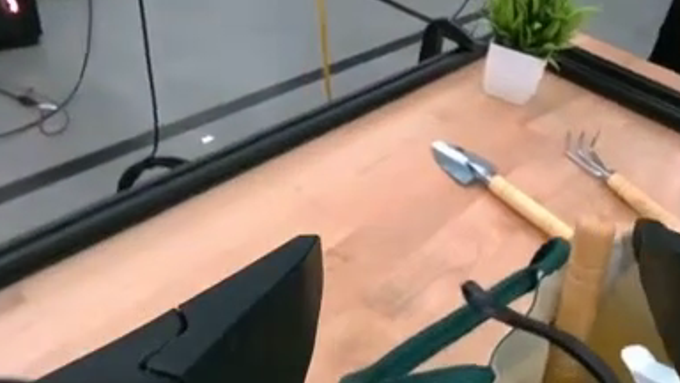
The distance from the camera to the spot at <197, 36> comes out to 2.55 m.
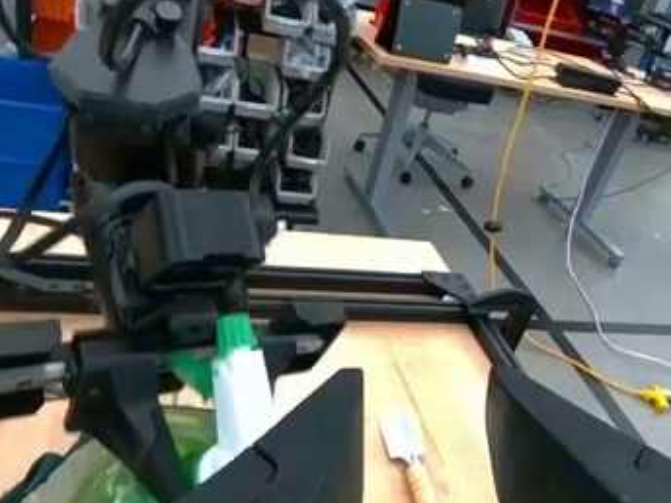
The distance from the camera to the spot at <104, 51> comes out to 0.30 m.
